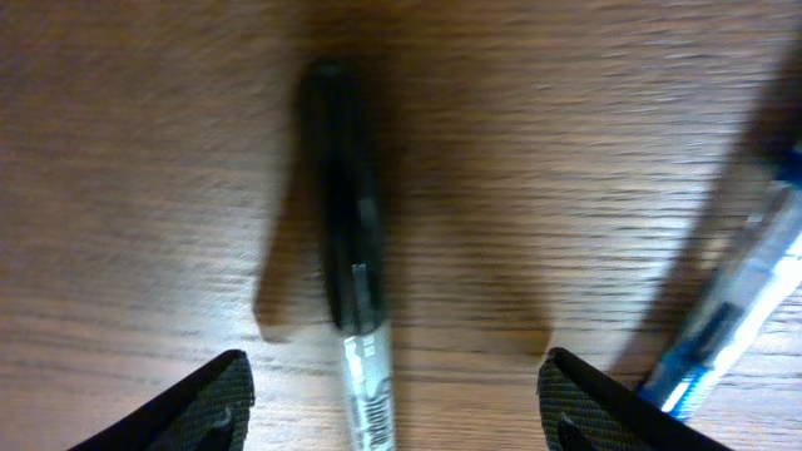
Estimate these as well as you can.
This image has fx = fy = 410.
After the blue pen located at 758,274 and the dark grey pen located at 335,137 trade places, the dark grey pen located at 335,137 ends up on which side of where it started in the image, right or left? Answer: right
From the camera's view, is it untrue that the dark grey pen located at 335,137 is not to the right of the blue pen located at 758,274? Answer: no
